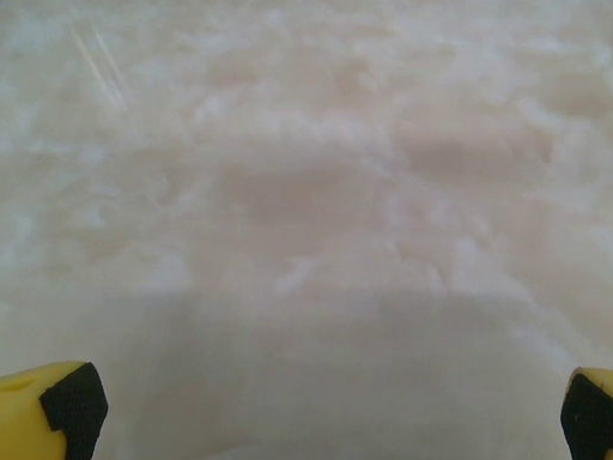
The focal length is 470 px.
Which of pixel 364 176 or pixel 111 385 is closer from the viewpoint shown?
pixel 111 385

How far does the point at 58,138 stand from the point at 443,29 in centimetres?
21.0

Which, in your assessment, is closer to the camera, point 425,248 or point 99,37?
point 425,248

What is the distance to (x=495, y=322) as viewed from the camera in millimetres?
157

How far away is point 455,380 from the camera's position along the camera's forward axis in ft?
0.483

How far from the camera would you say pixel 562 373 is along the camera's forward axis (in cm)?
14.5

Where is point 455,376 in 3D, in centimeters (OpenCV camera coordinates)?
(4.7, 4.6, 14.8)

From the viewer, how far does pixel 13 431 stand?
2.86 inches

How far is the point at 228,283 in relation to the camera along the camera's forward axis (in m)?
0.175

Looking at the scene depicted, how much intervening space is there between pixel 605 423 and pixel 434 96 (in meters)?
0.176

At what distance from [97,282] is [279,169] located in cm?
8.5

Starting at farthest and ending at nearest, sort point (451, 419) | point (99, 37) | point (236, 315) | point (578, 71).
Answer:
point (99, 37), point (578, 71), point (236, 315), point (451, 419)

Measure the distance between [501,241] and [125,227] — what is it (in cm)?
14.9

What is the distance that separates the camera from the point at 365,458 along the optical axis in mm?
137

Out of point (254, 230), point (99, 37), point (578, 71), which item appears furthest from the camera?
point (99, 37)

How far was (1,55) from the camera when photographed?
0.913 ft

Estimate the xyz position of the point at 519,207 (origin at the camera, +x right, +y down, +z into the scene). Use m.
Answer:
(0.084, -0.009, 0.183)

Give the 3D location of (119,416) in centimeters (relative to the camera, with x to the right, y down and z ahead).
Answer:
(-5.9, 5.8, 15.1)

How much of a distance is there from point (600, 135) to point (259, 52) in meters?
0.176

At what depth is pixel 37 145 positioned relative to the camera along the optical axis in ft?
0.753

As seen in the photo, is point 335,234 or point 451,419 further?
point 335,234

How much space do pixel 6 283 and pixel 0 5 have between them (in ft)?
0.758

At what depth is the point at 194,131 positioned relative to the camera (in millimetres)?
226
